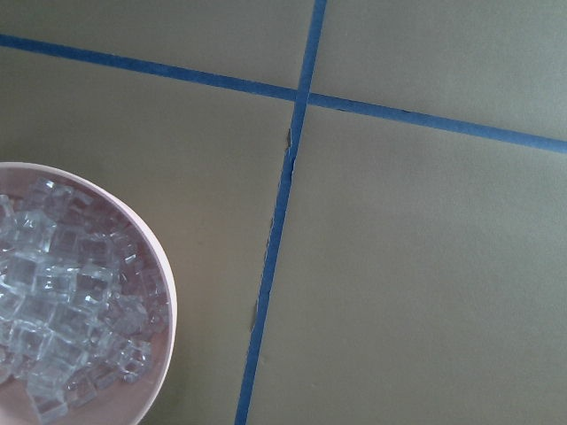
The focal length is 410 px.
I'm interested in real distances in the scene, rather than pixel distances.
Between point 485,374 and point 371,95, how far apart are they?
266 millimetres

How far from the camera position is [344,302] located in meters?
0.358

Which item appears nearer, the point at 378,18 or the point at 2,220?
the point at 2,220

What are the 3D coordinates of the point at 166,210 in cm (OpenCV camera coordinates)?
(-10.1, -0.1, 35.3)

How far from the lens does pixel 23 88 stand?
348 millimetres

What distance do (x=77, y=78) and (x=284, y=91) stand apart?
177 mm

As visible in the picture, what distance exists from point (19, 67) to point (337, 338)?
35.9 centimetres

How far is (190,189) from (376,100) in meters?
0.177

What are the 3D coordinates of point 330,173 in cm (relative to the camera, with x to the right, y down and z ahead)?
(3.9, -3.3, 35.3)

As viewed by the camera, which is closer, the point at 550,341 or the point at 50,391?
the point at 50,391

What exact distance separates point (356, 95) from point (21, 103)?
0.286 m

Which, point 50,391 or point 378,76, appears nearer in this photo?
point 50,391

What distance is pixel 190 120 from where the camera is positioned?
13.78 inches

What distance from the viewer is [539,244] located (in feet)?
1.173

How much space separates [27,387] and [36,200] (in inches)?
5.40

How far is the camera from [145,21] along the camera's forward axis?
34.7 centimetres

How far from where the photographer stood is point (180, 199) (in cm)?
35.2

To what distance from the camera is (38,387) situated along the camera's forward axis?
0.297 metres

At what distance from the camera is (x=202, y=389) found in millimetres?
359

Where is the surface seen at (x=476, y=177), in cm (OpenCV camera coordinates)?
(16.6, -2.9, 35.4)

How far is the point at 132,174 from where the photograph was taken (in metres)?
0.351
